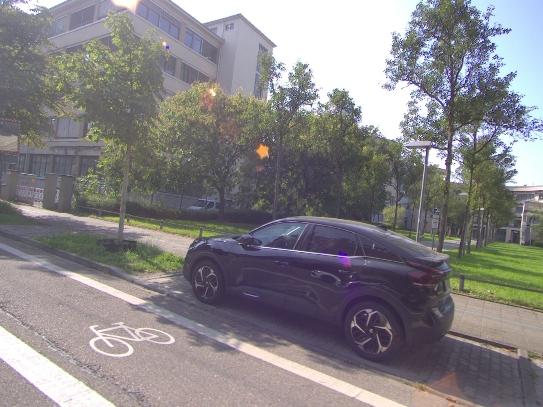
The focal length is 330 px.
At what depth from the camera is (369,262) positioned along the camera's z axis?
4.06m

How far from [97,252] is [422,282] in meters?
6.87

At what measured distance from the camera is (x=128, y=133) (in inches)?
322

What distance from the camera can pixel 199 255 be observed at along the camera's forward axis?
5.41 metres

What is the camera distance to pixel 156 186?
60.7 ft

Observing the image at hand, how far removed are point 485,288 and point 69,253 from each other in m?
9.93

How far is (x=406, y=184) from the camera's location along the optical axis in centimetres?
2824

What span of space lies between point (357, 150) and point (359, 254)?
1707 cm

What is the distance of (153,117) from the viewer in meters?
8.68

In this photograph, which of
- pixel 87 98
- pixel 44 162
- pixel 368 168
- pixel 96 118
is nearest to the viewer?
pixel 87 98

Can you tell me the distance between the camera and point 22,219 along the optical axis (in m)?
12.8

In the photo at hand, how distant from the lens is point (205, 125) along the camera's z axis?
17.3m

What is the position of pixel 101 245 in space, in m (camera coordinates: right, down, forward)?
(-3.93, 0.95, 7.98)

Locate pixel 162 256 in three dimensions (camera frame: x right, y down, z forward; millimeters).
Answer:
(-2596, 1226, 8159)

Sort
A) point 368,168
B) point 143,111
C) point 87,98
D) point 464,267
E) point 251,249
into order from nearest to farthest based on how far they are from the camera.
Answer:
point 251,249, point 87,98, point 143,111, point 464,267, point 368,168

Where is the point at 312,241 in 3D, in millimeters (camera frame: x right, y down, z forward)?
(577, 502, 4573)

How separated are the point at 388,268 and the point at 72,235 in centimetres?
898

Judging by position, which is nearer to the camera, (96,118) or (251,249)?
(251,249)

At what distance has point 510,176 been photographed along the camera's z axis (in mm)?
28464

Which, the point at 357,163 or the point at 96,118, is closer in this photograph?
the point at 96,118

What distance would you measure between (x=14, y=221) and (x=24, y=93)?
28.6 ft

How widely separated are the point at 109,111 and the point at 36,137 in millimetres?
13636

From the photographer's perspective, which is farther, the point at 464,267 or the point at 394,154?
the point at 394,154
